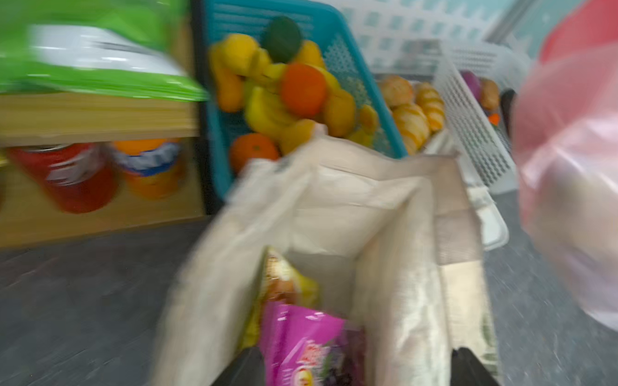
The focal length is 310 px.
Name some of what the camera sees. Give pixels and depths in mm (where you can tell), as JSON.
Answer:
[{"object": "purple grape-print packet", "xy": [303, 378], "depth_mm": 229}, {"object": "pale yellow packet", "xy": [284, 287]}]

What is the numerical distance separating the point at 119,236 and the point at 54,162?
0.119m

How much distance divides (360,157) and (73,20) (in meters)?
0.185

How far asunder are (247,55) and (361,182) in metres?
0.307

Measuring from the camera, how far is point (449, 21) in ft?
2.185

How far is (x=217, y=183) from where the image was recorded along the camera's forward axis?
0.352 m

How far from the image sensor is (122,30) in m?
0.196

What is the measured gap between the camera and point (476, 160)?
1.953 ft

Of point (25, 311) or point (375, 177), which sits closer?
point (375, 177)

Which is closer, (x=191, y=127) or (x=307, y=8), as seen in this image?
(x=191, y=127)

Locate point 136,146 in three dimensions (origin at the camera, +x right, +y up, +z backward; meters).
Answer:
(-0.163, 0.042, -0.330)

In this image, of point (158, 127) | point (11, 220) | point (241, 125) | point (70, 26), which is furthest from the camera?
point (241, 125)

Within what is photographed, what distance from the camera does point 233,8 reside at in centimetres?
51.4

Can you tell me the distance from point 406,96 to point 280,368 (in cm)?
52.8

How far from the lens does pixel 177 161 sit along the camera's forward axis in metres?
0.384

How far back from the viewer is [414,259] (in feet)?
0.782

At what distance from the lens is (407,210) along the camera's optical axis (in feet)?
0.861

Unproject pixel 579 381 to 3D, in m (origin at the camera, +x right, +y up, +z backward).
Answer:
(0.445, -0.291, -0.455)
